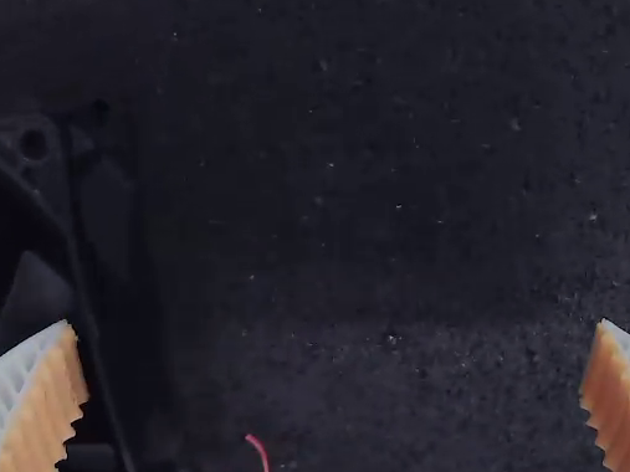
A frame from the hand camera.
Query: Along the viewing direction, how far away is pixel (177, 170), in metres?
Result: approximately 0.124 m
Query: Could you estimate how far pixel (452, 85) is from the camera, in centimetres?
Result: approximately 11.7 cm
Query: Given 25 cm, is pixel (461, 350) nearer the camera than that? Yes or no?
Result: yes
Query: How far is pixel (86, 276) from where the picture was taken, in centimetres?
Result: approximately 10.9 cm
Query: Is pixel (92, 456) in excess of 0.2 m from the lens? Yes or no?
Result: no
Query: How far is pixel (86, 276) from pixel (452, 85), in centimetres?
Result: approximately 7.2 cm
